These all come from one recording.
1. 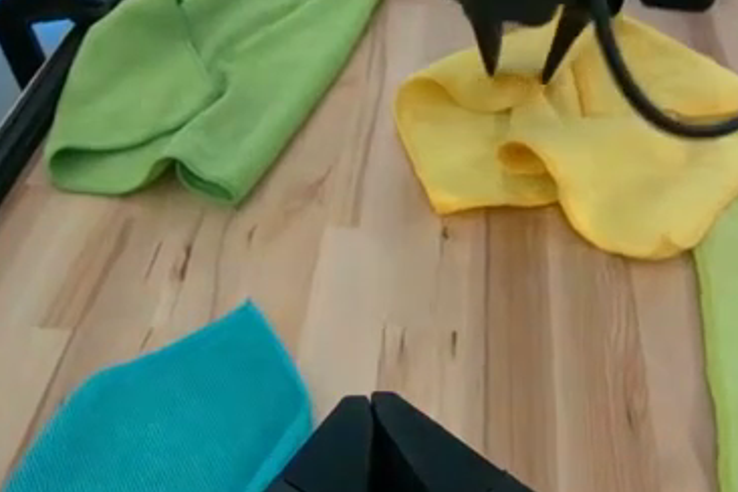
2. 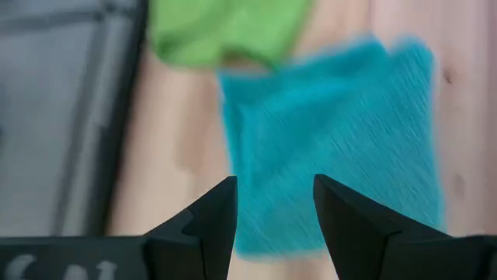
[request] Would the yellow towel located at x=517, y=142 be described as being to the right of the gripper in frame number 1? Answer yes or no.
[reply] yes
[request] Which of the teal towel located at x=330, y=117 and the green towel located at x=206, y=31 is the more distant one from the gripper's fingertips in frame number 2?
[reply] the green towel
